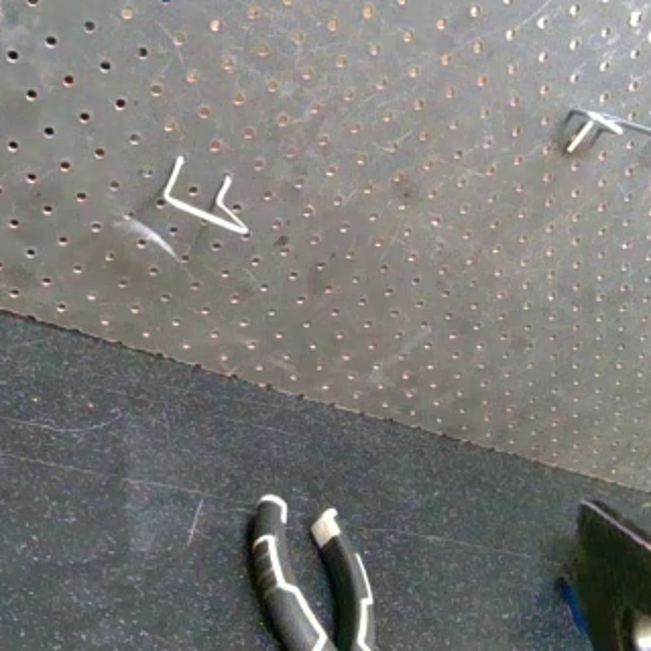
The hook at (232, 222) - right of the hand or not? Write 1 for yes and 0 for no.
Answer:
0
How far left/right, up/down and in/out from the fingertips is the pliers? In metres, please.
Answer:
right by 0.006, down by 0.156 and forward by 0.143
how far till the fingertips are even with the hook at (232, 222)
In metres, please. Just the number.
Answer:
0.272
